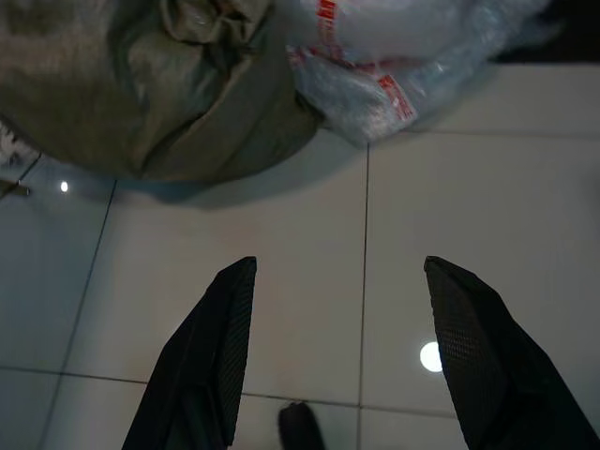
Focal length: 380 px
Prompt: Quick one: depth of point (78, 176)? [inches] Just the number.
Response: 34.9

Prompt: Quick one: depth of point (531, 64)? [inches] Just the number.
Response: 33.5

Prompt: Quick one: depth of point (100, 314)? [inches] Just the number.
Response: 31.0

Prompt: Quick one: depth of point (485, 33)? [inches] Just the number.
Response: 31.2

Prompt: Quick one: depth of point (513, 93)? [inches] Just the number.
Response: 32.9

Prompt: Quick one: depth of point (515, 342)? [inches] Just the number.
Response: 2.9

